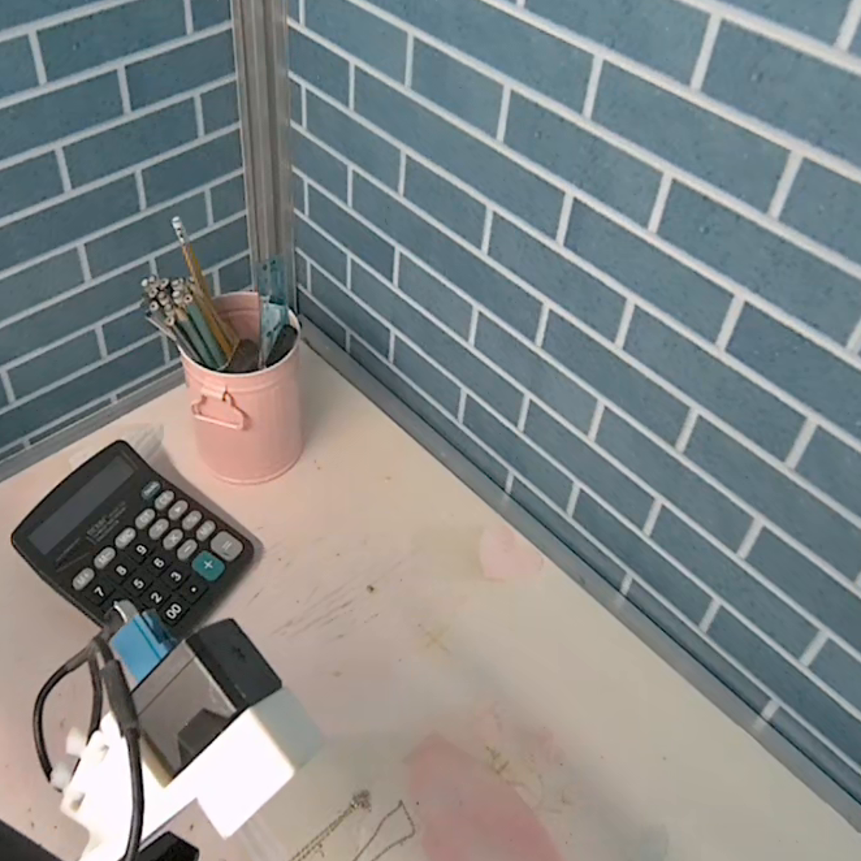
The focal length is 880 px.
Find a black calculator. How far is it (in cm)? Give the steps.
Pixel: (120, 536)
Endpoints: (81, 607), (181, 488)
Size in the image = sqrt((181 - 81)^2 + (607 - 488)^2) = 155 px
Actual size ≈ 11.4 cm
Distance from the camera = focal length * actual size / size in the image = 880 * 11.4 / 155 = 64.7 cm
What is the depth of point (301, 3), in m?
0.678
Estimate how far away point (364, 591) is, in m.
0.666
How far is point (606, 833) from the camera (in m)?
0.551
